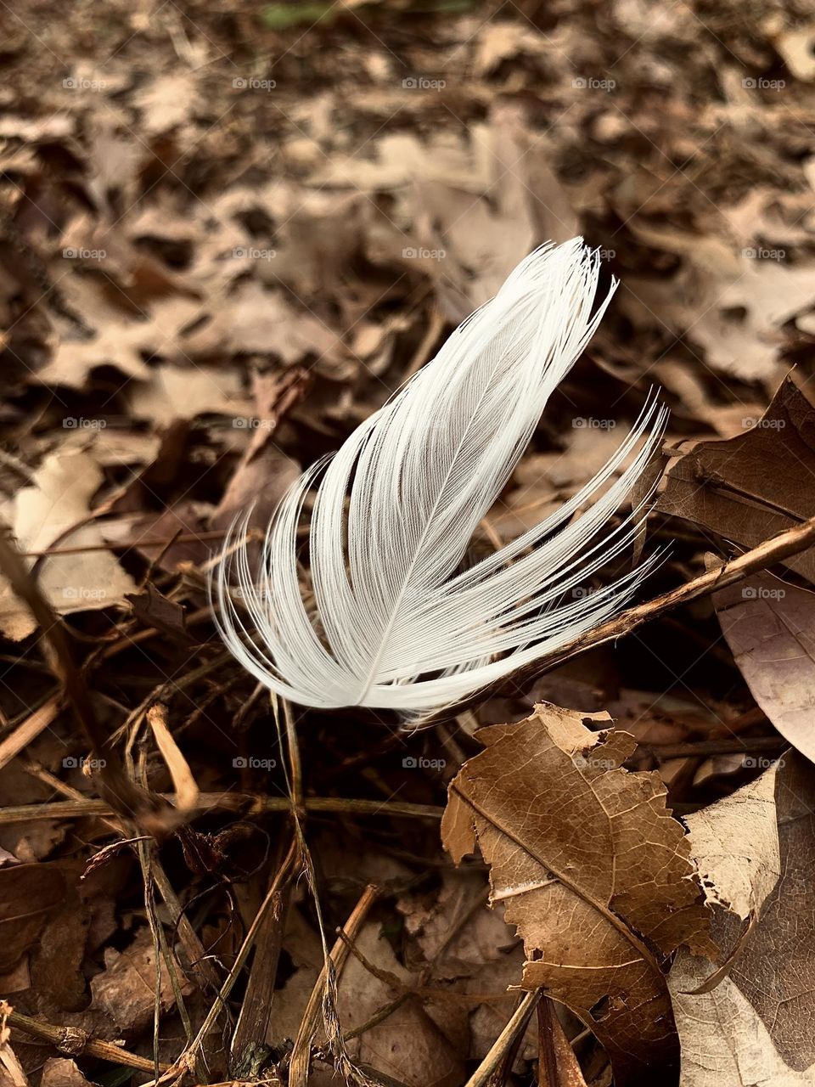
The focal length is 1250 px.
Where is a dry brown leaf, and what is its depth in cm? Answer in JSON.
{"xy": [132, 986], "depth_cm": 20.1}
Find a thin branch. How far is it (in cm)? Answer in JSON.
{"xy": [80, 1043], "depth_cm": 19.1}
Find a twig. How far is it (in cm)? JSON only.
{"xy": [262, 978], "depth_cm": 19.9}
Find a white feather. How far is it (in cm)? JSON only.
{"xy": [434, 519], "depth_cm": 20.8}
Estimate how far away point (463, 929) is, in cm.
20.9
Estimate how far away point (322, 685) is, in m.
0.206
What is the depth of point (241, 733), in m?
0.222
